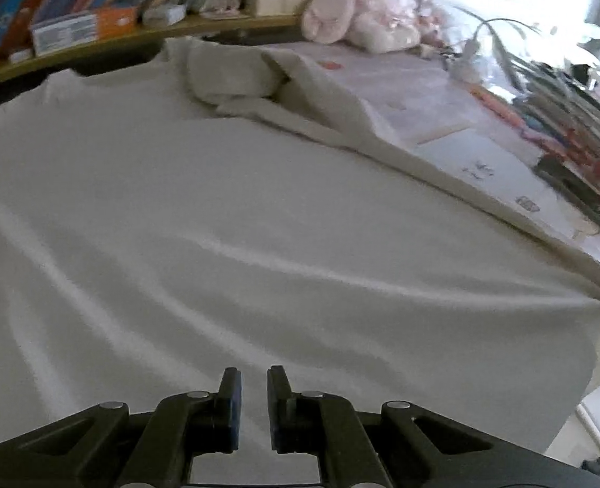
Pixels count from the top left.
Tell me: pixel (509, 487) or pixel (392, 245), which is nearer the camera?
pixel (509, 487)

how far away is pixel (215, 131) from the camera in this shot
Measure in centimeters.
34.4 centimeters

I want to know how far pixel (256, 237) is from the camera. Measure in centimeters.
25.5 centimeters

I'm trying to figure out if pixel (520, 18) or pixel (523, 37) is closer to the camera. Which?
pixel (523, 37)

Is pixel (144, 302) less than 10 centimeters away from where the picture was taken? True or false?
false

